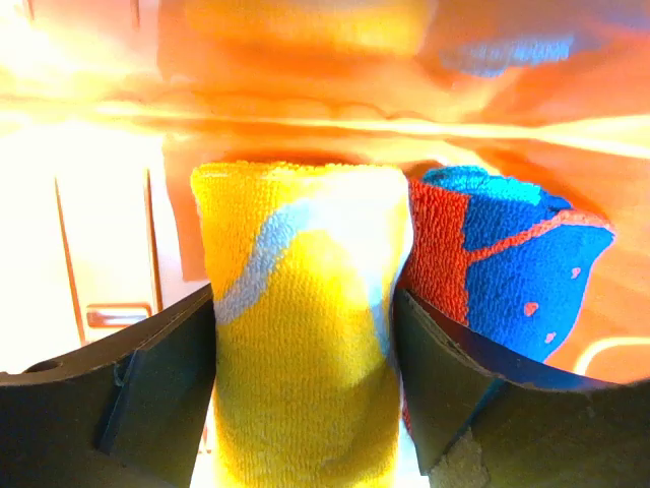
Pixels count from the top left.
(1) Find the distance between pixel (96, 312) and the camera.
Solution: About 161 mm
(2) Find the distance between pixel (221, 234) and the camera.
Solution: About 107 mm
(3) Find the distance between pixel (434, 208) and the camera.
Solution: About 122 mm
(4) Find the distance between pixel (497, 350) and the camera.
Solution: About 88 mm
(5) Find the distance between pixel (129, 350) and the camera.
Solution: About 84 mm
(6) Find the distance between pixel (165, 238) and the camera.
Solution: About 155 mm
